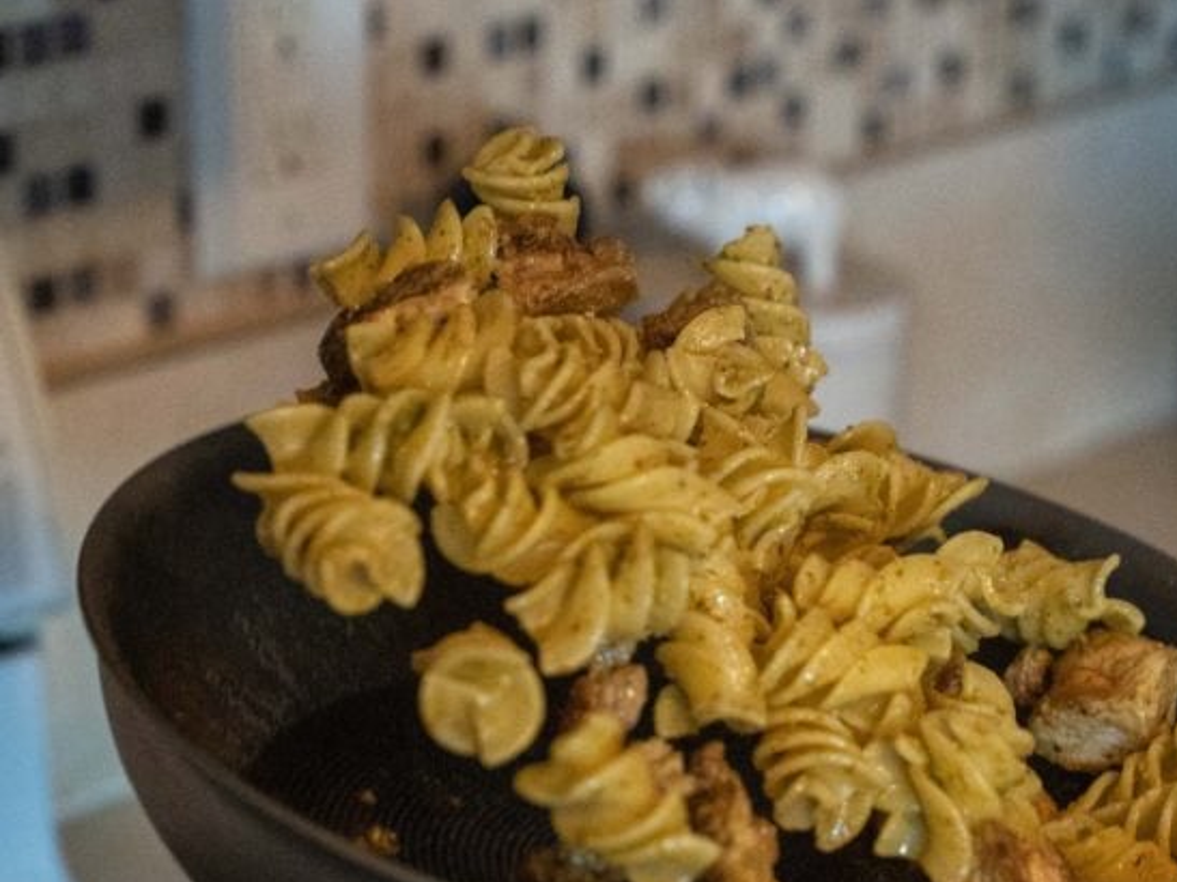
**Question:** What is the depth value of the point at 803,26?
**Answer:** 1630 mm

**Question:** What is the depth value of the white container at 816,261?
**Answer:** 1546 mm

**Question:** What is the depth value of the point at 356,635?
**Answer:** 1160 mm

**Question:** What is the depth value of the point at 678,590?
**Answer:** 1016 mm

